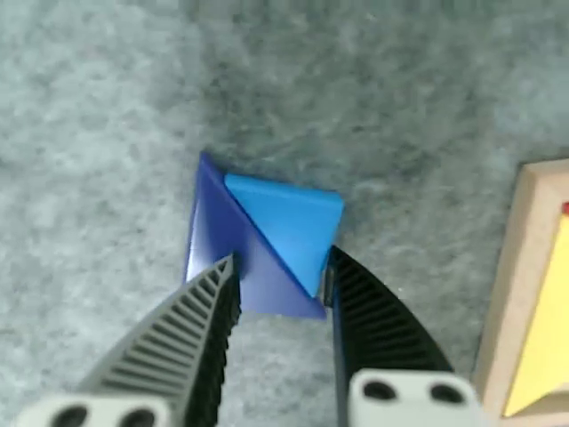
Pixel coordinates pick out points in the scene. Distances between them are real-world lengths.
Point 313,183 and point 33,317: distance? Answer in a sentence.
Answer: In the real scene, point 313,183 and point 33,317 are separated by 108 mm, point to point.
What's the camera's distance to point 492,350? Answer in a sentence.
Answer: The image puts point 492,350 at a depth of 145 mm.
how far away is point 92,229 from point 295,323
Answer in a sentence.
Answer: A string stretched from point 295,323 to point 92,229 would measure 75 mm.
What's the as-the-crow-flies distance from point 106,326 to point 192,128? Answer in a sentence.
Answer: The Euclidean distance from point 106,326 to point 192,128 measures 81 mm.
